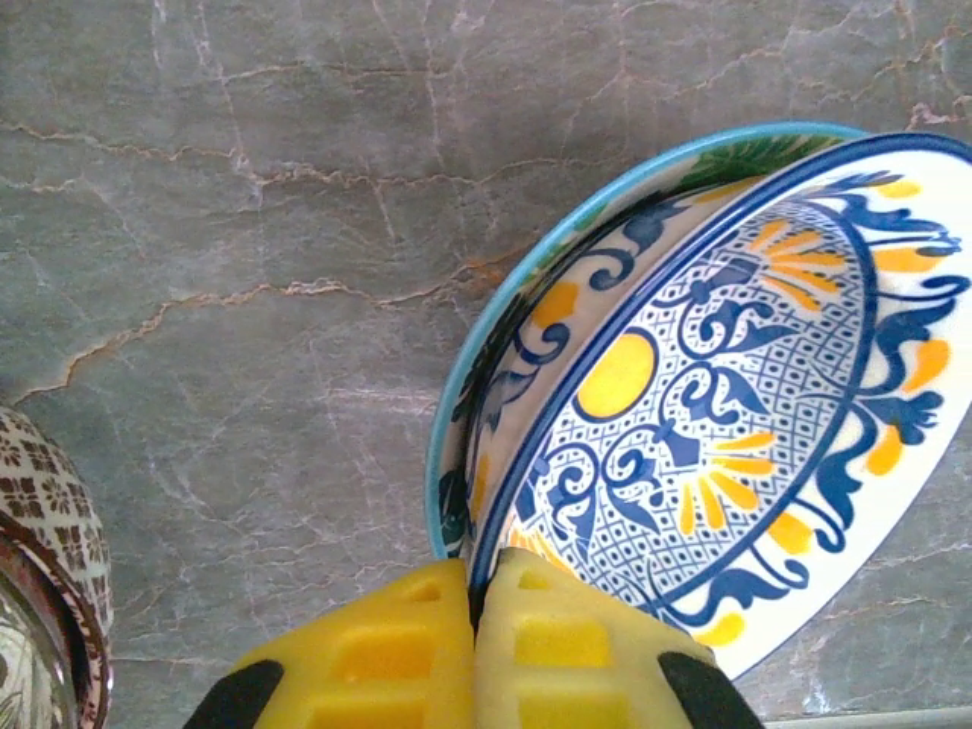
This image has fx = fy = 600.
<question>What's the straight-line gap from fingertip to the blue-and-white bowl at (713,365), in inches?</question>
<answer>3.2</answer>
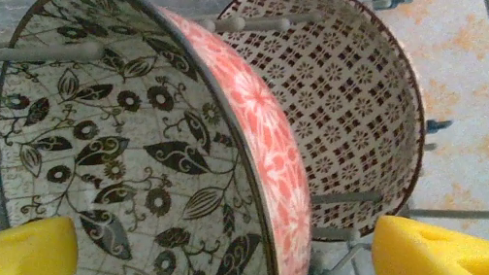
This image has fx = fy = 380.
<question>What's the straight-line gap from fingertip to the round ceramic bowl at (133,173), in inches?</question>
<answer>2.6</answer>
